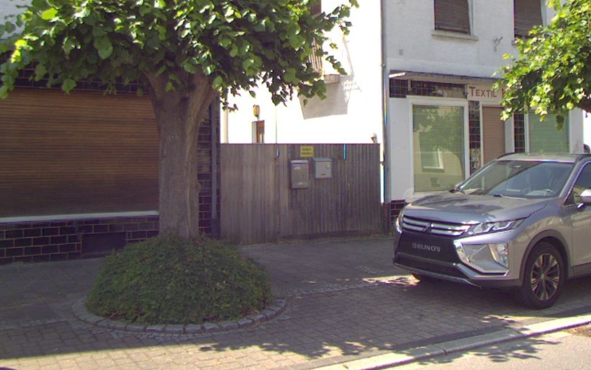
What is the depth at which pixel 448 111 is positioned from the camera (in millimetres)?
13545

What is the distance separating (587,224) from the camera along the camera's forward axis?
286 inches

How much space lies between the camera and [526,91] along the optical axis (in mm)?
11310

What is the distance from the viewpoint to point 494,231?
656cm

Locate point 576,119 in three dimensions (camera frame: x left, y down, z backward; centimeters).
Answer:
(-712, -159, -1584)

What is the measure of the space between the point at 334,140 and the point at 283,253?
306cm

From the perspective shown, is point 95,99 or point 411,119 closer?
point 95,99

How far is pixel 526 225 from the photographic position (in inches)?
263

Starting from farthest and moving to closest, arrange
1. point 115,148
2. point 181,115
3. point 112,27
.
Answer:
1. point 115,148
2. point 181,115
3. point 112,27

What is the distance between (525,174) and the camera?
8826 mm

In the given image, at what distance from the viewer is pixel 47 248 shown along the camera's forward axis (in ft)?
30.0

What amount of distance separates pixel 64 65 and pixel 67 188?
12.1 ft

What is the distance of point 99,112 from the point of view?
9.63 meters

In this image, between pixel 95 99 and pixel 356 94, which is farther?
pixel 356 94

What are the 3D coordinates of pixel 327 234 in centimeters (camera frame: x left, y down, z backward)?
(-59, 89, -1181)

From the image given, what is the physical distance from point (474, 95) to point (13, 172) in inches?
380

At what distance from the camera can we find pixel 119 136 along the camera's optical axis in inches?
385

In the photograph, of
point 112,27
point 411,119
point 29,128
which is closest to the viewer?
point 112,27

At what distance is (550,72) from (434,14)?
3908mm

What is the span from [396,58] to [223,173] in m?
4.47

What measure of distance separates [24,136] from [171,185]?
380cm

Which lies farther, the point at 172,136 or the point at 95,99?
the point at 95,99

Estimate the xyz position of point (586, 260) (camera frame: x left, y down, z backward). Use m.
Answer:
(-3.40, 0.84, -7.41)
